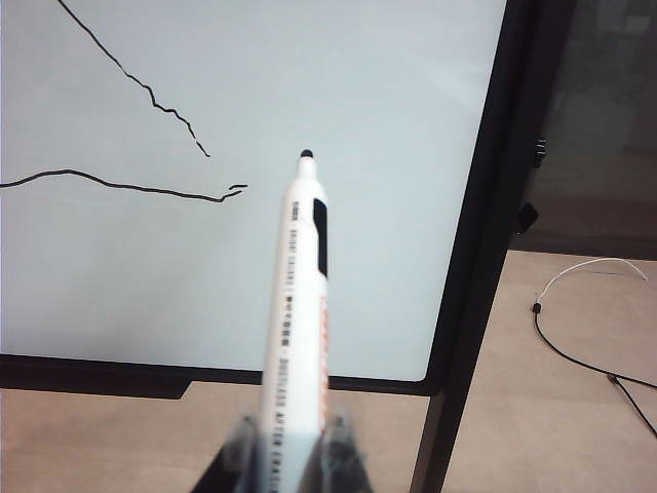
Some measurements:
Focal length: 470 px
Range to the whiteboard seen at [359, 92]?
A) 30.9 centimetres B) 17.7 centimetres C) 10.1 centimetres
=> A) 30.9 centimetres
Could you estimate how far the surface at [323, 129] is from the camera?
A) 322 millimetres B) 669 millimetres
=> A) 322 millimetres
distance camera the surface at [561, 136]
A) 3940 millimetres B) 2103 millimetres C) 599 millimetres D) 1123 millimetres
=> B) 2103 millimetres
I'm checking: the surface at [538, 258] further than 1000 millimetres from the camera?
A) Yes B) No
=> A) Yes
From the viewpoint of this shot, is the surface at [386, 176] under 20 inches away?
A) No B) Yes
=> B) Yes
